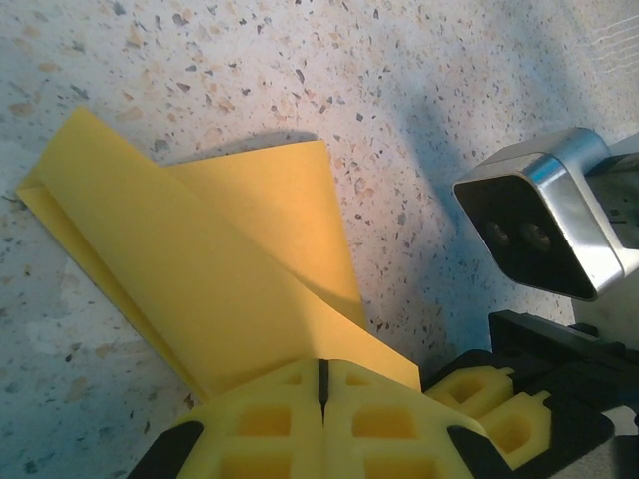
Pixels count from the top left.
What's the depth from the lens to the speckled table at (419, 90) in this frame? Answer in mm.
152 millimeters
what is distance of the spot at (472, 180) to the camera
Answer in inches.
4.7 inches
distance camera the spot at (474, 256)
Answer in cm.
17.4 centimeters
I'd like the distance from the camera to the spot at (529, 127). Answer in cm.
21.8 centimeters
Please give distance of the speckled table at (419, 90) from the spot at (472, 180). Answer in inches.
2.1 inches
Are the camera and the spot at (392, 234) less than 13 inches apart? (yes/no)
yes
